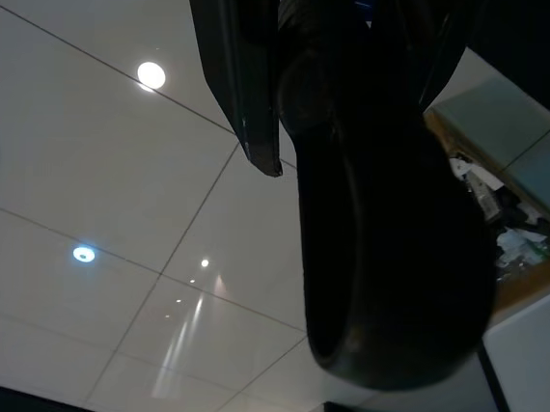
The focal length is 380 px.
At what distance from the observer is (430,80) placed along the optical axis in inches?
3.03

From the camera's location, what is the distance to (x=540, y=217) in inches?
24.76

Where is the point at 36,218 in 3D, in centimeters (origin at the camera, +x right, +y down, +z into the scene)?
(-53.5, 2.8, 86.1)

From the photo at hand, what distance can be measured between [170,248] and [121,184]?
18.3 cm

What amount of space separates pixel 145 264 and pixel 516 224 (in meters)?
0.78

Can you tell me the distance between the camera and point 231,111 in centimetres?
7.6

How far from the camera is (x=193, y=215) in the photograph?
84.7cm

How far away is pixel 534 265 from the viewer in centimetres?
70.5

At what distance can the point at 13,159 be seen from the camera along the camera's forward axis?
0.80m

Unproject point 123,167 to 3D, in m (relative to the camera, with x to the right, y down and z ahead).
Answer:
(-0.315, -0.080, 0.801)

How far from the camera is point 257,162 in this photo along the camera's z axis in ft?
0.30

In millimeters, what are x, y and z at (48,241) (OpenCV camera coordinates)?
(-527, 83, 894)

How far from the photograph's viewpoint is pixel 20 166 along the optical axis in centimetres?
80.3

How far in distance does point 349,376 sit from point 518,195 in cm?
64.5

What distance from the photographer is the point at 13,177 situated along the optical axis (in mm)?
814

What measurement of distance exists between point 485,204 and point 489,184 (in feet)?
0.12

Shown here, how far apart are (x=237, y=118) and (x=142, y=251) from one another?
0.89 meters
